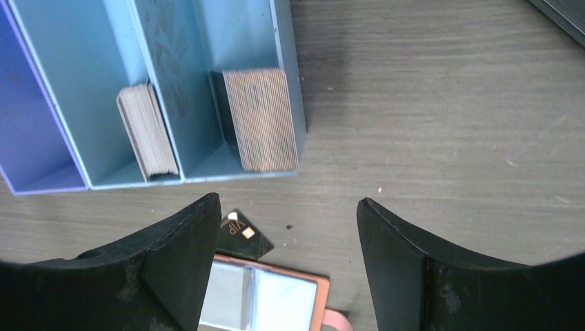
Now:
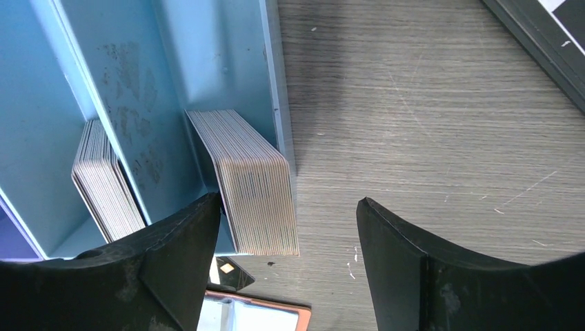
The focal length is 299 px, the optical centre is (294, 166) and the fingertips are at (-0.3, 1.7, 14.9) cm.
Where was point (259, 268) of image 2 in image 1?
[278, 232]
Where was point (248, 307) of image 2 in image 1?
[268, 275]
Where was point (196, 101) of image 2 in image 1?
[221, 63]
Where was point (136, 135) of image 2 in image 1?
[168, 69]
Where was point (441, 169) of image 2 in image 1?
[447, 119]
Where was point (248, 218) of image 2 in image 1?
[253, 135]
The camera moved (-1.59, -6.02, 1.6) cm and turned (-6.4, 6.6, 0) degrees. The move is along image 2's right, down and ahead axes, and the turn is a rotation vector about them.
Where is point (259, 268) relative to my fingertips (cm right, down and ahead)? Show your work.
In image 1: (278, 232)
Lens distortion: small
Without the rotation = (278, 232) rotated by (6.4, -6.6, 0) degrees = (244, 198)
Shift in y = 198 - 268 = -70 px
Pixels from centre = 198 - 166 = 32 px
Depth = (focal length × move down - pixels from centre × move ahead) / shift = (299 × (-6.02) - 32 × 1.6) / (-70) = (-1799.98 - 51.2) / (-70) = -1851.18 / (-70) = 26.4 cm
Right of the camera = (x - centre x) × depth / focal length = (259 - 294) × 26.4 / 299 = -3.1 cm
Down from the camera = (y - centre y) × depth / focal length = (268 - 166) × 26.4 / 299 = 9.0 cm
Offset = (right, down, depth) - fingertips = (-3.1, 9.0, 26.4) - (-0.3, 1.7, 14.9) = (-2.8, 7.3, 11.5) cm
Is that point where the fingertips would close? no
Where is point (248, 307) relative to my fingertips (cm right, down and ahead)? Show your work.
In image 1: (268, 275)
Lens distortion: small
Without the rotation = (268, 275) rotated by (6.4, -6.6, 0) degrees = (234, 240)
Shift in y = 240 - 307 = -67 px
Pixels from centre = 240 - 166 = 74 px
Depth = (focal length × move down - pixels from centre × move ahead) / shift = (299 × (-6.02) - 74 × 1.6) / (-67) = (-1799.98 - 118.4) / (-67) = -1918.38 / (-67) = 28.6 cm
Right of the camera = (x - centre x) × depth / focal length = (248 - 294) × 28.6 / 299 = -4.4 cm
Down from the camera = (y - centre y) × depth / focal length = (307 - 166) × 28.6 / 299 = 13.5 cm
Offset = (right, down, depth) - fingertips = (-4.4, 13.5, 28.6) - (-0.3, 1.7, 14.9) = (-4.1, 11.8, 13.7) cm
Is that point where the fingertips would close? no
